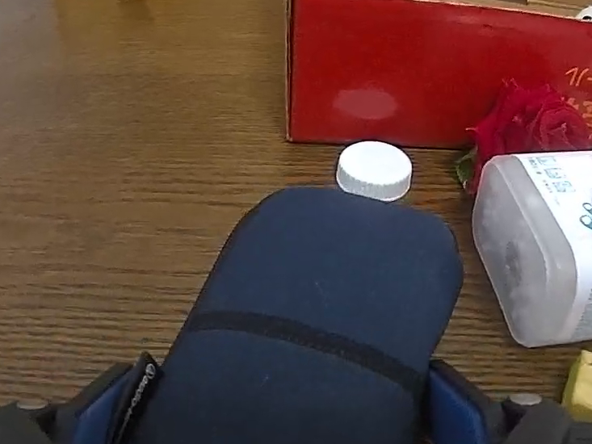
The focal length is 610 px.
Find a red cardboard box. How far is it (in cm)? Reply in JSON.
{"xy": [413, 10], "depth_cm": 21.2}
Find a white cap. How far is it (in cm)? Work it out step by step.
Location: (372, 168)
Opposite edges: (339, 161), (410, 178)
Apparent size = √((410 - 339)² + (178 - 161)²) = 73 px
True size ≈ 2.8 cm
Depth = focal length × true size / apparent size = 610 × 2.8 / 73 = 23.4 cm
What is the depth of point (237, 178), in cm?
24.0
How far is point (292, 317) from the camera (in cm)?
14.0
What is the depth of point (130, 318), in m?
0.18
